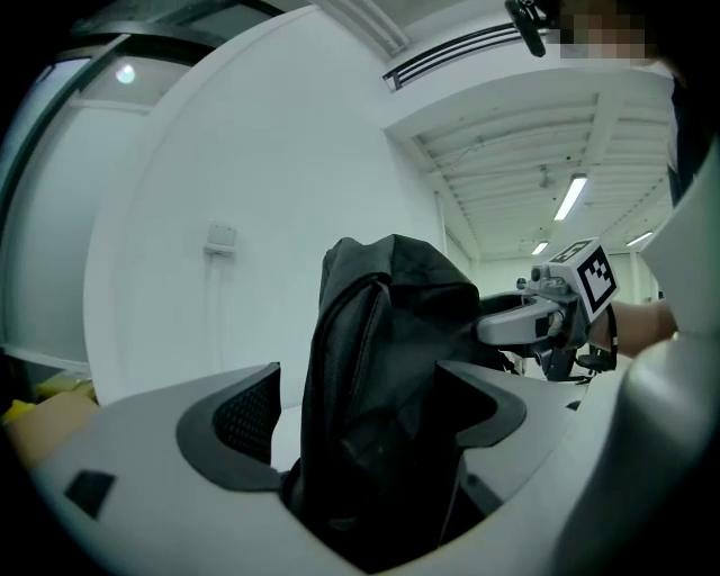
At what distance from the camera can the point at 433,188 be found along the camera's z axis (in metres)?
1.860

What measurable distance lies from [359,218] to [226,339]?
2.404 feet

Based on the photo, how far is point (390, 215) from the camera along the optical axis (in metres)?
1.031

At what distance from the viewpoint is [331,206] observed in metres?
0.673

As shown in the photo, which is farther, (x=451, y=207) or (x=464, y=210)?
(x=464, y=210)

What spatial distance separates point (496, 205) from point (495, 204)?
0.055 m

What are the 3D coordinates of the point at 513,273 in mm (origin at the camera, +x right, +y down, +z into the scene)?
(4672, -407, 4189)

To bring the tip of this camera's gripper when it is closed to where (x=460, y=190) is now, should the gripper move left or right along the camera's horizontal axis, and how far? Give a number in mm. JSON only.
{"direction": "right", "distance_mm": 1432}

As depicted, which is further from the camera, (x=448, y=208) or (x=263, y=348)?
(x=448, y=208)

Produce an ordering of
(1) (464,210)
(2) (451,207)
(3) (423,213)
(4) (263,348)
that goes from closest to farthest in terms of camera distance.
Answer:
(4) (263,348)
(3) (423,213)
(2) (451,207)
(1) (464,210)

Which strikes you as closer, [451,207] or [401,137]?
[401,137]

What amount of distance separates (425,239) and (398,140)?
0.920 meters

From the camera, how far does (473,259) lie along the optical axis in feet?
16.229

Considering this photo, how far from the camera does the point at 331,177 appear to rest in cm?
67.5

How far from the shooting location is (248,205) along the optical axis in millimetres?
427

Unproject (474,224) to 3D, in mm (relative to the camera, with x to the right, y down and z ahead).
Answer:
(2376, -1327, 3083)

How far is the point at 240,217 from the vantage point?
412 mm

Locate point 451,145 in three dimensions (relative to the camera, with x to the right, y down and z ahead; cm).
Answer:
(92.7, -145.9, 132.2)

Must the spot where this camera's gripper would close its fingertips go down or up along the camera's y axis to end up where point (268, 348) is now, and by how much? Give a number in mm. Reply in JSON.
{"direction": "down", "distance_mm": 131}

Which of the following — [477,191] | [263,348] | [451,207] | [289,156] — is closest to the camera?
[263,348]

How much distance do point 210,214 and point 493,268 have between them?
637.9 cm

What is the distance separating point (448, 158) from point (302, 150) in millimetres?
1775

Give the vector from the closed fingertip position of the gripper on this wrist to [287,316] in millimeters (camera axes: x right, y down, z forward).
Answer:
(-245, 42, 405)

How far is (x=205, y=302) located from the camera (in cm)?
34.4

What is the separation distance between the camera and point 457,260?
332.1 centimetres

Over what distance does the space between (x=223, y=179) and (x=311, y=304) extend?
48.8 cm

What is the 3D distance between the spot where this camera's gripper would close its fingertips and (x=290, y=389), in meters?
0.530
